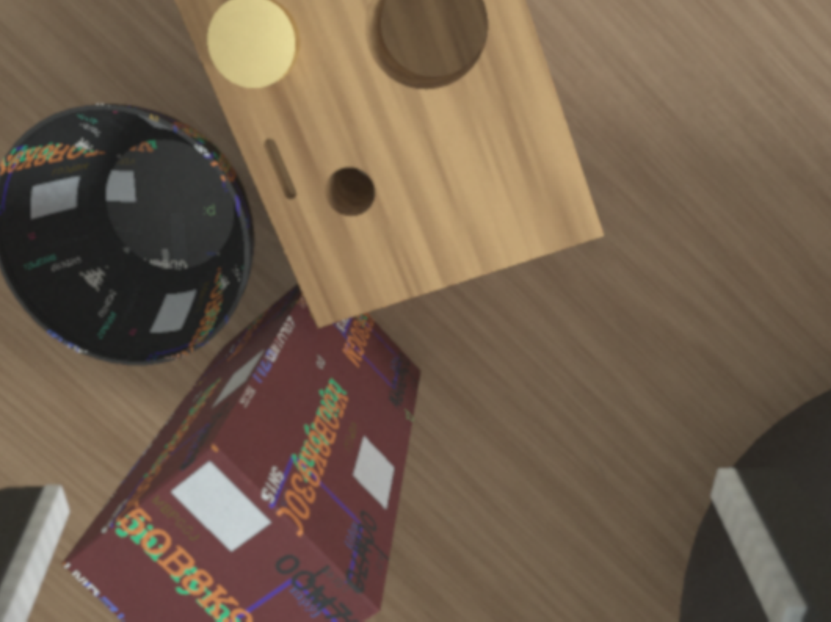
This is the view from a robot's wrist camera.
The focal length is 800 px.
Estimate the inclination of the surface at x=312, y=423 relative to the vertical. 0°.
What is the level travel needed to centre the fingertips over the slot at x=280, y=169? 2 inches.
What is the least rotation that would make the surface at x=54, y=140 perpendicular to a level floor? 16°.
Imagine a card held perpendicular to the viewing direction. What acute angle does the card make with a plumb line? 67°.
